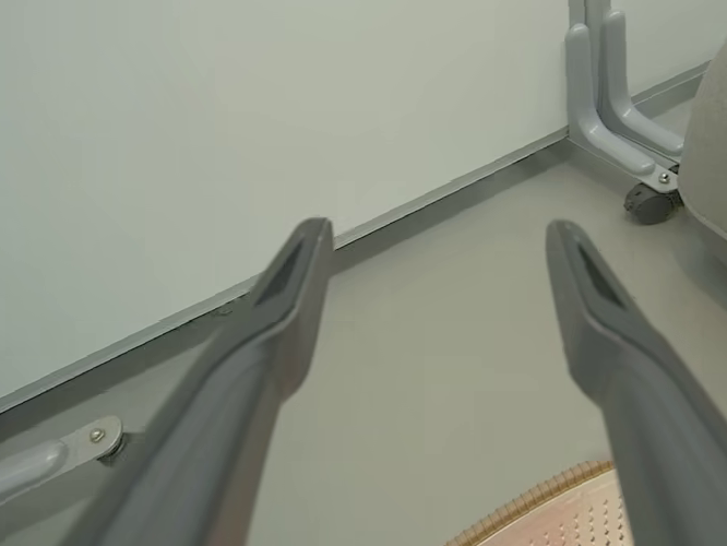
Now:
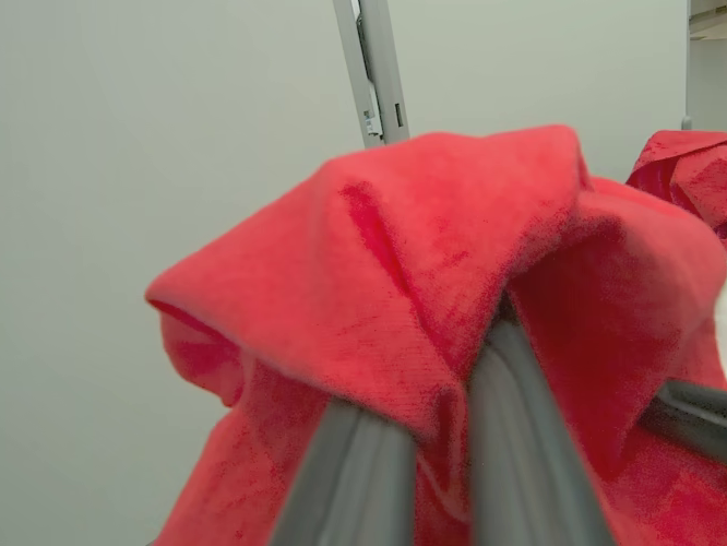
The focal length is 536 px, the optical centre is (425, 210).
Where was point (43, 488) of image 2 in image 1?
[232, 181]
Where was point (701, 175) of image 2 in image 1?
out of view
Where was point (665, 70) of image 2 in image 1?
out of view
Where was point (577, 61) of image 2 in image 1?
out of view
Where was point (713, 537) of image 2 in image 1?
moved
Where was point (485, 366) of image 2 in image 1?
moved
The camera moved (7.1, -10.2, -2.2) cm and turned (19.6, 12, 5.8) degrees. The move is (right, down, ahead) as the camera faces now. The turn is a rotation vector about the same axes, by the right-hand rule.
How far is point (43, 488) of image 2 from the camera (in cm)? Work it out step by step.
In image 1: (232, 181)
Lens distortion: too large to triangulate
Depth ≈ 54.7 cm
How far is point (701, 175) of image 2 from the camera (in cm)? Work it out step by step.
In image 1: out of view, so can't triangulate
Depth ≈ 47.7 cm
